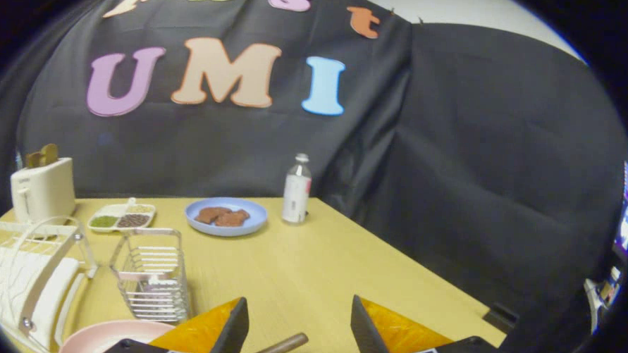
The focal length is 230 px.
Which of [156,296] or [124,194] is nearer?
[156,296]

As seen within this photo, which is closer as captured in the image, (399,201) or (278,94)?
(278,94)

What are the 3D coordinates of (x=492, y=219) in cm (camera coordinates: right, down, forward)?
(64.7, 14.0, 63.7)

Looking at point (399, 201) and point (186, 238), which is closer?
point (186, 238)

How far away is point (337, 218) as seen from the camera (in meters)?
0.674

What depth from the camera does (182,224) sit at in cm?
46.2

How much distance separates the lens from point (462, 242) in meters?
0.713

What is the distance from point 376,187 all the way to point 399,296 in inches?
33.40

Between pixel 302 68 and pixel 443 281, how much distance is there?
0.922 m

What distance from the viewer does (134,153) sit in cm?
63.6

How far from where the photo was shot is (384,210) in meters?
1.065

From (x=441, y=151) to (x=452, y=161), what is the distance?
70 mm

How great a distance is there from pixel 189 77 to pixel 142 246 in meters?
0.661

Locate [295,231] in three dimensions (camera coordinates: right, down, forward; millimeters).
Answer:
(-44, 149, 533)

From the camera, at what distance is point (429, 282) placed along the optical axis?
321 mm

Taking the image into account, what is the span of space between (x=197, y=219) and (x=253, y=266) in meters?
0.221

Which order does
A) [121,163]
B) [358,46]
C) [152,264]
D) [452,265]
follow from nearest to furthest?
[152,264] < [121,163] < [452,265] < [358,46]

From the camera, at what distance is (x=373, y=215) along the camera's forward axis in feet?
3.626

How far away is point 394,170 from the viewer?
3.452 ft

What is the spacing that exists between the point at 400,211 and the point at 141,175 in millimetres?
1082

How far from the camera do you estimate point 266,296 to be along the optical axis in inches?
10.47

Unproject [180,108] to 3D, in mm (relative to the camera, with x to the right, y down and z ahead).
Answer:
(-454, -294, 682)

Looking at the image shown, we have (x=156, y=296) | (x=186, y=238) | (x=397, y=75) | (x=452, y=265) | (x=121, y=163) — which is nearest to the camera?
(x=156, y=296)
